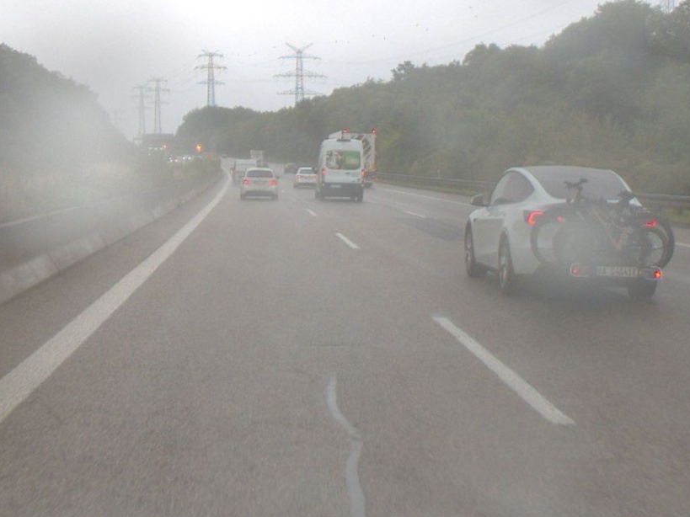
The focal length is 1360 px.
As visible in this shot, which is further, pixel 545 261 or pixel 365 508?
pixel 545 261

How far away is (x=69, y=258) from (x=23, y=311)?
5.21m

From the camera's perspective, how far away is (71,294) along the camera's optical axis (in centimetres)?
1659

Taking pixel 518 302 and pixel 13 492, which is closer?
pixel 13 492

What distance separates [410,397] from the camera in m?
9.50

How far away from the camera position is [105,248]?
23.8 meters

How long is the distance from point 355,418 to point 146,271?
470 inches

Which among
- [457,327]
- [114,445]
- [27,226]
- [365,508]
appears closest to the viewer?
[365,508]

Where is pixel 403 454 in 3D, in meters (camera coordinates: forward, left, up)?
(7.63, -0.32, -1.03)

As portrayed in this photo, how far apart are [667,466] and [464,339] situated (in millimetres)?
5504

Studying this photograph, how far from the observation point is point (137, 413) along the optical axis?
341 inches

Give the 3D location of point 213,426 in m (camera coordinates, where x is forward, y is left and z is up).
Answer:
(8.12, 0.78, -0.95)

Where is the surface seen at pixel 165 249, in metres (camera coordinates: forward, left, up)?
(25.83, 3.43, 0.17)

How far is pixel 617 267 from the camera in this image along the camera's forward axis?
14.9 meters

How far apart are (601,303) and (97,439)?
8.27m

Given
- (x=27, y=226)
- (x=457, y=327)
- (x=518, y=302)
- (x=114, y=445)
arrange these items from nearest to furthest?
(x=114, y=445) < (x=457, y=327) < (x=518, y=302) < (x=27, y=226)

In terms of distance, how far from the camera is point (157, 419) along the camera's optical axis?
834 centimetres

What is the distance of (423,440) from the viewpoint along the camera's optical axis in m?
7.98

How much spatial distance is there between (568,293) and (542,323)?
0.69 metres

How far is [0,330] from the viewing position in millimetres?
12632

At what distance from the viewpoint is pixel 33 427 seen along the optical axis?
8.12m

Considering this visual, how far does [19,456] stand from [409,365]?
14.2 feet

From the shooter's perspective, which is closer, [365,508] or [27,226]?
[365,508]
